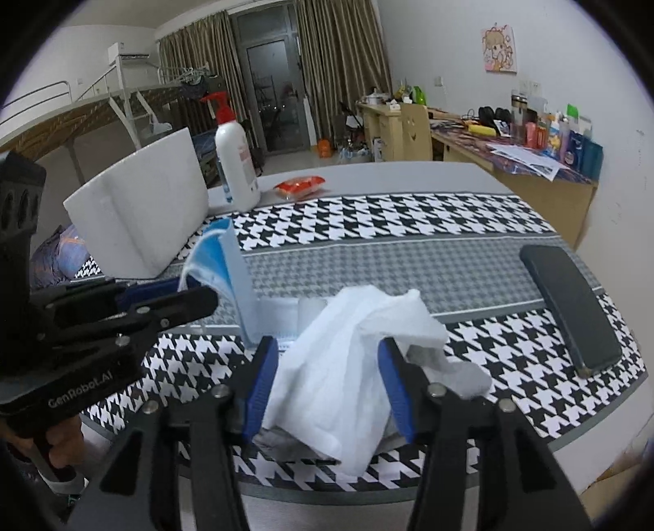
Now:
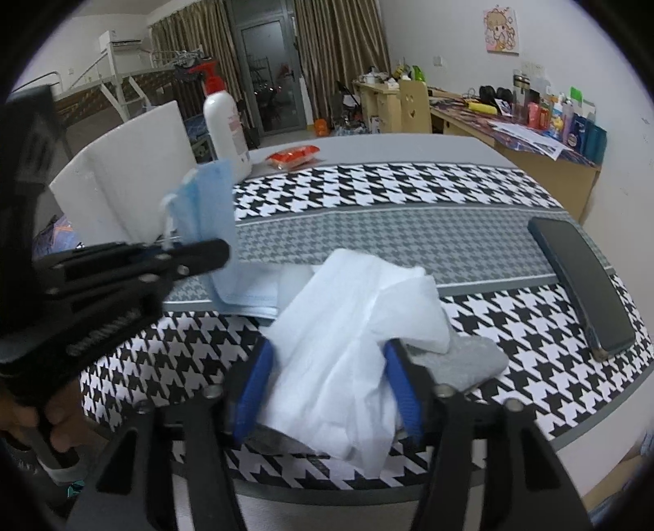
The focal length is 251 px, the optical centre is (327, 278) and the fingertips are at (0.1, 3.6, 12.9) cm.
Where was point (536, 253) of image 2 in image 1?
[526, 279]
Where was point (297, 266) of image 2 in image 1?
[306, 297]
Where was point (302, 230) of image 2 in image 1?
[310, 262]
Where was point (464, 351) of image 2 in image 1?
[451, 373]
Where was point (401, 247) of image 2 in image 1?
[400, 279]
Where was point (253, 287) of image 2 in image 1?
[266, 316]
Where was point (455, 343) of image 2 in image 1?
[445, 366]
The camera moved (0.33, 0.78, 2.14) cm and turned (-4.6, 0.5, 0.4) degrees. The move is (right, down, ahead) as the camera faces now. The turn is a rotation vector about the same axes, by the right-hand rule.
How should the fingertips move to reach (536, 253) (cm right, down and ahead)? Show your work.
Match in image 1: (526, 279)
Lens distortion: too large to triangulate
Depth by eye ~ 16.6 cm
Right of the camera ~ 18.7 cm
Down from the camera ~ -2.3 cm
Offset = (right, down, depth) - fingertips = (18.7, -2.3, 16.6) - (0.1, 3.6, 12.9) = (18.6, -5.9, 3.7) cm
Is that point where the fingertips would close? no
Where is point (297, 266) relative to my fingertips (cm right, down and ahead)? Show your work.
Match in image 1: (306, 297)
Lens distortion: too large to triangulate
Depth by eye ~ 16.6 cm
Right of the camera = (x - centre x) * depth / focal length = (297 - 327) * 16.6 / 251 = -2.0 cm
Down from the camera = (y - centre y) * depth / focal length = (266 - 278) * 16.6 / 251 = -0.8 cm
Offset = (right, down, depth) - fingertips = (-2.0, -0.8, 16.6) - (0.1, 3.6, 12.9) = (-2.1, -4.4, 3.7) cm
Is that point where the fingertips would close? no
